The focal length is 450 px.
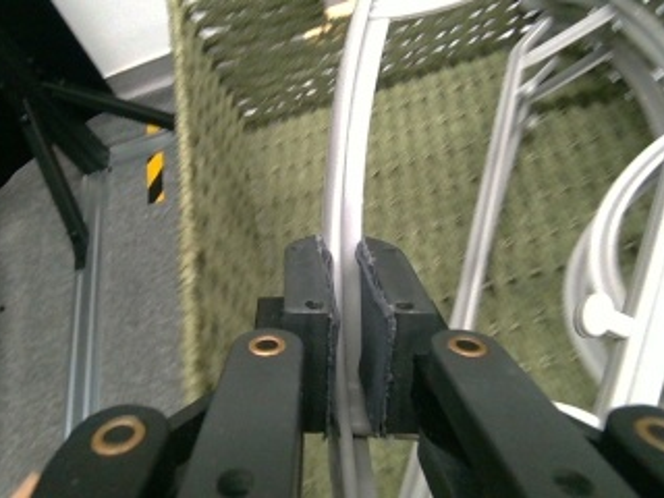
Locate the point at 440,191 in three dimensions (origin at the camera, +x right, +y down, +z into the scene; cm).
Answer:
(6.9, -3.6, 29.4)

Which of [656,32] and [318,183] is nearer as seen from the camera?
[656,32]

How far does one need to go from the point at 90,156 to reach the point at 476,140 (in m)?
1.187

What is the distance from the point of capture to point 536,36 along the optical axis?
0.294 m

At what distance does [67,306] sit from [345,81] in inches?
45.90

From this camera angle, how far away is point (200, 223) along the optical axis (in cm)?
18.1

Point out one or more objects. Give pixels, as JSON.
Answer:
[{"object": "basket", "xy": [216, 206]}, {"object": "hanger", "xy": [341, 206]}]

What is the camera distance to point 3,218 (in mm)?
1220

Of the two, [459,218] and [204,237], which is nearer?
[204,237]

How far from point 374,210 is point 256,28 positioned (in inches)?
5.64

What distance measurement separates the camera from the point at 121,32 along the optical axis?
1224 millimetres

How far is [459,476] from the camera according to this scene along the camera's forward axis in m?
0.068

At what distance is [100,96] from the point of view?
1137 mm

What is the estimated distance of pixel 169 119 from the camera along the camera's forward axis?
123.0 cm

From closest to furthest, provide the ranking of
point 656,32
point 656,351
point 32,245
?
point 656,351, point 656,32, point 32,245

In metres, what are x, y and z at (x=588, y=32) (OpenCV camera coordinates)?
(0.143, -0.122, 0.264)

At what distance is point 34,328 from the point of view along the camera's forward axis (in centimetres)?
104.5

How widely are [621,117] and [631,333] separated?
0.793 ft
